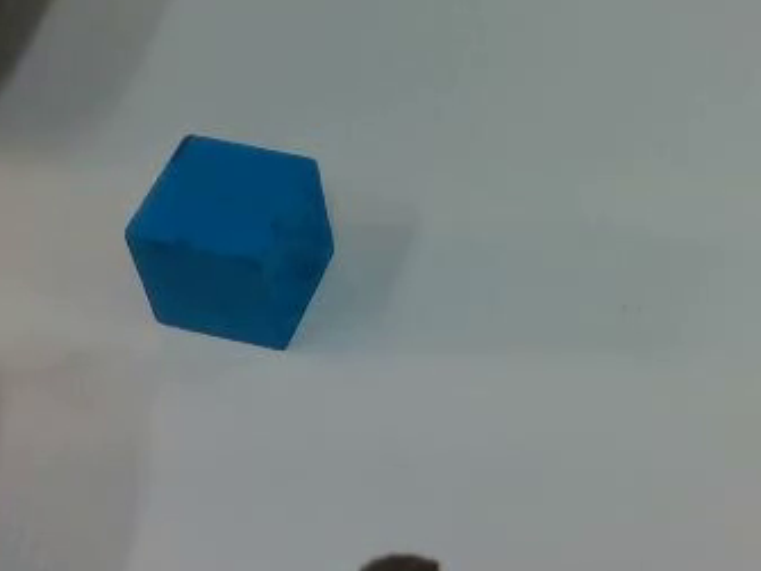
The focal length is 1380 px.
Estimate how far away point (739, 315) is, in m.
0.48
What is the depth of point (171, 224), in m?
0.46
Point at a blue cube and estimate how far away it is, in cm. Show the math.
Pixel: (230, 244)
Opposite edges: (133, 220), (327, 260)
Apparent size = sqrt((327 - 133)^2 + (260 - 220)^2) = 198 px
Real size ≈ 7.0 cm
Depth = focal length * real size / apparent size = 1380 * 7.0 / 198 = 48.8 cm
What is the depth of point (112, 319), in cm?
49.2
